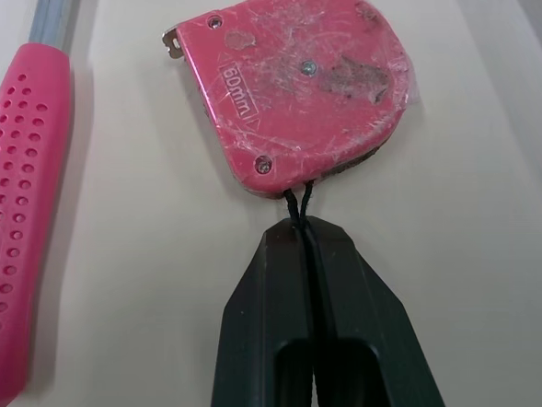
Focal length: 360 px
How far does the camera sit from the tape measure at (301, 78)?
9.7cm.
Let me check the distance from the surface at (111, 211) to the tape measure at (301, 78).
6.5cm.
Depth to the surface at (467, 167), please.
10.1cm.
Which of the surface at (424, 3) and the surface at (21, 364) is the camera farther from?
The surface at (424, 3).
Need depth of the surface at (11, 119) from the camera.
9.7cm.
